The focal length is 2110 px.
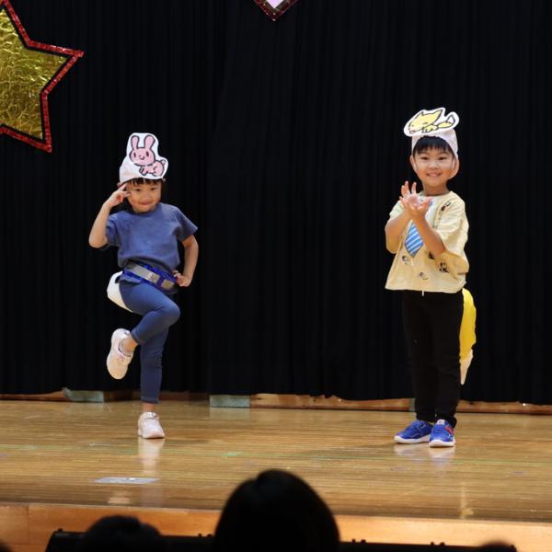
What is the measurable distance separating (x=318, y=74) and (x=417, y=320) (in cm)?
299

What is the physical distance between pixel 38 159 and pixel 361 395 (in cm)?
229

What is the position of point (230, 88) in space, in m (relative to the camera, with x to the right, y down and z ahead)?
(-0.23, -0.94, 10.53)

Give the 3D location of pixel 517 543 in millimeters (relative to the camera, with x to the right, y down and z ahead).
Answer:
(533, 590, 4652)

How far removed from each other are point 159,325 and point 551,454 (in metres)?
1.68

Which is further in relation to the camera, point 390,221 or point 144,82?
point 144,82

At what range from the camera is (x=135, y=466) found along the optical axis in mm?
6562

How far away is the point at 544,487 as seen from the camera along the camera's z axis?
19.1 ft

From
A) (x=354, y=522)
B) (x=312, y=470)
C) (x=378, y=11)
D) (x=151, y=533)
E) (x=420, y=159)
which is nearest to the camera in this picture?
(x=151, y=533)

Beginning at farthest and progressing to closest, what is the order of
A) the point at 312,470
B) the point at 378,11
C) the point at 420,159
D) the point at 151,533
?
the point at 378,11 > the point at 420,159 > the point at 312,470 > the point at 151,533

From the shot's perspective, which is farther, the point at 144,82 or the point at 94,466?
the point at 144,82

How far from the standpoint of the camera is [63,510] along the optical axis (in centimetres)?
503

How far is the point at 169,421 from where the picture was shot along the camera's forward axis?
368 inches

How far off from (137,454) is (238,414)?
112 inches

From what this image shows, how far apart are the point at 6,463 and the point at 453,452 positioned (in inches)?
62.7

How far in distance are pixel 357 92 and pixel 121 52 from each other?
1.47 meters

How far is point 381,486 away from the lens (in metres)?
5.84

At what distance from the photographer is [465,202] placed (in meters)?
9.98

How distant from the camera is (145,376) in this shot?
8320mm

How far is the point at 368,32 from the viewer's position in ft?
33.6

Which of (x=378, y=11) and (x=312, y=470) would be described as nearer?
(x=312, y=470)

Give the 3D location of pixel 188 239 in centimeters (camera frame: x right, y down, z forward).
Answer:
(-37, -15, 878)

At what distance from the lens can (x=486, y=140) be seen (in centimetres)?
995
